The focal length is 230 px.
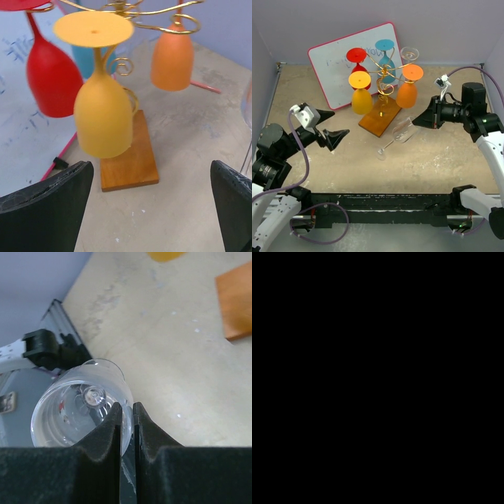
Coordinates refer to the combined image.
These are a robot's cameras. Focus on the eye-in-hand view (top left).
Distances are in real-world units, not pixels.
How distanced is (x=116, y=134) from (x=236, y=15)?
0.706 m

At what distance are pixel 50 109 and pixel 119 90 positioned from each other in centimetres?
14.3

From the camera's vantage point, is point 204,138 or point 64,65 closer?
point 64,65

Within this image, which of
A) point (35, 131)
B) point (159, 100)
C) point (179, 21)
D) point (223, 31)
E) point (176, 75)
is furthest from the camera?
point (223, 31)

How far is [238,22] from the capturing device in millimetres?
737

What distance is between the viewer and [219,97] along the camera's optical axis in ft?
2.168

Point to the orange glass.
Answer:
(173, 58)

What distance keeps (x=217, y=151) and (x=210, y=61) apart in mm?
402

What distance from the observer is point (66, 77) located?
348mm

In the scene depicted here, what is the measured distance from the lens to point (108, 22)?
23.6 centimetres

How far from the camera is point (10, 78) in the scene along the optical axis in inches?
18.82

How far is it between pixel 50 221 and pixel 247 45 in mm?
863

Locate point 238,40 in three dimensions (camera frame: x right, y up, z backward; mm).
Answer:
(407, 312, -768)

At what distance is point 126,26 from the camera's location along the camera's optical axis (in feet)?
0.749

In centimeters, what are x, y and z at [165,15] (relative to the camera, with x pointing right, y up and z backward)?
(16.2, 45.1, -90.6)

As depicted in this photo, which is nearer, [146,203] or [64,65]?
[64,65]

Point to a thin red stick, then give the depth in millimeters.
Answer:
(205,86), 690 millimeters

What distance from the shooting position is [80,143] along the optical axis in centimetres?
32.7

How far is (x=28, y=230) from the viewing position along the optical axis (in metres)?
0.083
